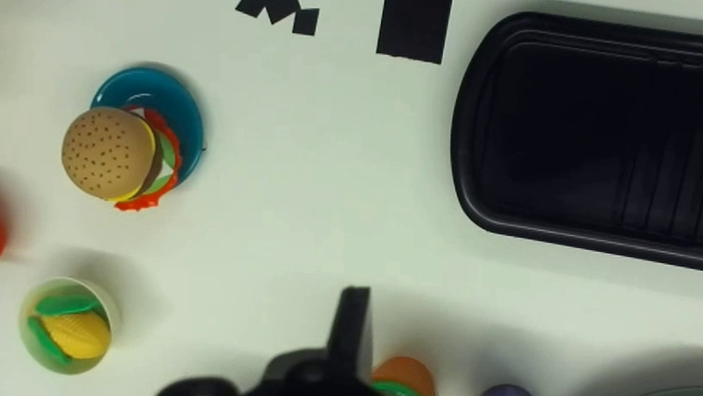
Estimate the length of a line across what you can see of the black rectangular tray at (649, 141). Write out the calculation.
Real size ≈ 15.0 cm
Edge pixels: (632, 256), (663, 31)
Apparent size = √((663 - 632)² + (256 - 31)²) = 227 px
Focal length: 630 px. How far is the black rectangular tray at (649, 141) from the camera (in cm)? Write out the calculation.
Distance from the camera = focal length × real size / apparent size = 630 × 15.0 / 227 = 41.6 cm
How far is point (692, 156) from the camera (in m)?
0.440
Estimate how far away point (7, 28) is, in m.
0.508
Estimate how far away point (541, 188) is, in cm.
46.0
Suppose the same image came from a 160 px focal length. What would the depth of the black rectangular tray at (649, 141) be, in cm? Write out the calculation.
Distance from the camera = focal length × real size / apparent size = 160 × 15.0 / 227 = 10.6 cm
